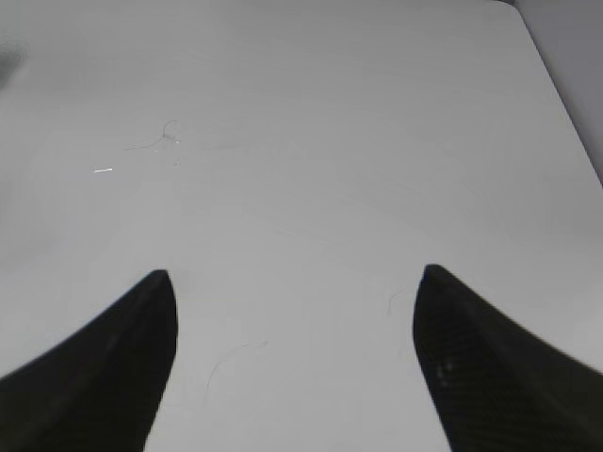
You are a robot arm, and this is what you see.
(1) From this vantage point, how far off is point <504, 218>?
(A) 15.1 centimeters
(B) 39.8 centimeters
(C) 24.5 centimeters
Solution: (B) 39.8 centimeters
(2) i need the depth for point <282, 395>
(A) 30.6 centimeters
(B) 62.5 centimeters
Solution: (A) 30.6 centimeters
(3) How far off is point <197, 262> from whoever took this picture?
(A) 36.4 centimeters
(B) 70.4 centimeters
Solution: (A) 36.4 centimeters
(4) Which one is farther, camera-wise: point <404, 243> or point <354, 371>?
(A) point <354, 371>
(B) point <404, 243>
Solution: (B) point <404, 243>
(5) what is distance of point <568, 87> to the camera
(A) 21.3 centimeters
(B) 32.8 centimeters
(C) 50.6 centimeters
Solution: (C) 50.6 centimeters
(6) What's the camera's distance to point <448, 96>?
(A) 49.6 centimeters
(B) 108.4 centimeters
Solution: (A) 49.6 centimeters
